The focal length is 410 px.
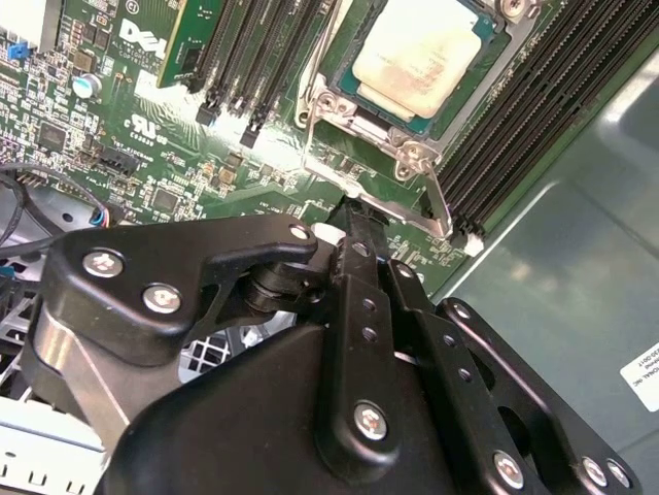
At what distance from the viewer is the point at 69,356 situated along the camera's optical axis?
0.068 meters

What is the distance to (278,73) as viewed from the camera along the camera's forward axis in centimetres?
17.8

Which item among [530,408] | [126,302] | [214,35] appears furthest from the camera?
[214,35]

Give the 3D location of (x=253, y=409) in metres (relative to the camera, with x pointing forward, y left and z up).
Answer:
(0.062, 0.011, -0.025)

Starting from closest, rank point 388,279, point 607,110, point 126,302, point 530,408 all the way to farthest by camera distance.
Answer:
point 126,302
point 530,408
point 388,279
point 607,110

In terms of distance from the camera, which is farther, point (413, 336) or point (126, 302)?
point (413, 336)

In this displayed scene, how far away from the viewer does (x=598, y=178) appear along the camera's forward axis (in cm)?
17.6

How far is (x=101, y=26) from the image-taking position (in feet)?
0.551

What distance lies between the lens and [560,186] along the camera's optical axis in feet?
0.641

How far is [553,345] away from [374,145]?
0.115m

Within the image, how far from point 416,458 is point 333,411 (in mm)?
19

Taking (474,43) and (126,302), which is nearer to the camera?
(126,302)

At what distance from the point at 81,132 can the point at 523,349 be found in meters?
0.226

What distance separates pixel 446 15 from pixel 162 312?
157 millimetres

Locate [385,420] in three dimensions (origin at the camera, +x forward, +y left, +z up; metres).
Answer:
(0.064, -0.009, -0.027)

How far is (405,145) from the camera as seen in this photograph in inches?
7.50

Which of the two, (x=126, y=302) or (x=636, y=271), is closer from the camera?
(x=126, y=302)

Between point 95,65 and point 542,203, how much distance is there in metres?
0.217

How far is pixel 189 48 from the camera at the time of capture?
0.504ft

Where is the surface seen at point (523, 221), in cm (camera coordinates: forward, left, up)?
(20.9, -10.1, 1.3)

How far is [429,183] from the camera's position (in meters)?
0.205

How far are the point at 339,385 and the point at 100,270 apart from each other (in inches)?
1.73

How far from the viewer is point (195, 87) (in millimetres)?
173
